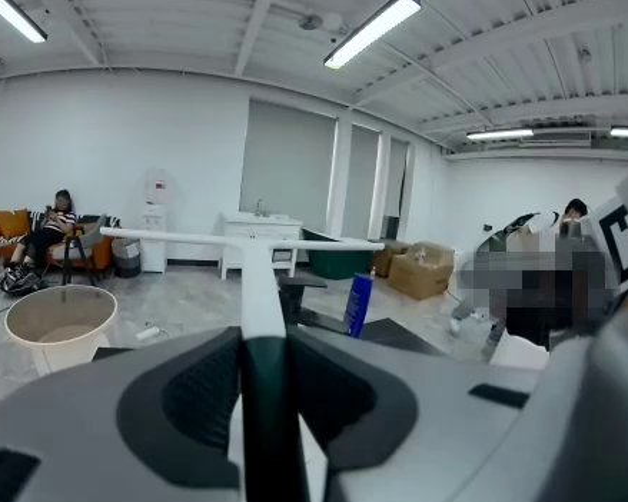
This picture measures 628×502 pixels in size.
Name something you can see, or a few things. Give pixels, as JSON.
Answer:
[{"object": "squeegee", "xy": [261, 282]}]

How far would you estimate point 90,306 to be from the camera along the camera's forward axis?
863 millimetres

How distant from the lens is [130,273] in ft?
6.121

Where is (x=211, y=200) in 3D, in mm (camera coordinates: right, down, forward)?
(-1340, -654, 2556)

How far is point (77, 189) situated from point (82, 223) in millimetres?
463

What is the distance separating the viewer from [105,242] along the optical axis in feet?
5.256

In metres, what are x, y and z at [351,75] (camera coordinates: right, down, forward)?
(0.626, -2.332, 2.421)

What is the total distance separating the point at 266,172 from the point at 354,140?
174.7cm

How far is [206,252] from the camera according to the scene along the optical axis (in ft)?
8.861

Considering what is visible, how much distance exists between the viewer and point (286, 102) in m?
2.736

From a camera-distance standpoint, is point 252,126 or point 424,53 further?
point 252,126

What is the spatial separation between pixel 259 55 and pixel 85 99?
2367mm

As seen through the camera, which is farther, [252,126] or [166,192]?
[252,126]

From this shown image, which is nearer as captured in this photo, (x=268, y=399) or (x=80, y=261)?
(x=268, y=399)

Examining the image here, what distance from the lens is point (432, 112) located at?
3.246 metres

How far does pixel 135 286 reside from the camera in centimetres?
175.0

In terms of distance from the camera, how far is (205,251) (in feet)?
8.806

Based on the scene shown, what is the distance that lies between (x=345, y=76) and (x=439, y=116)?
203.5 centimetres
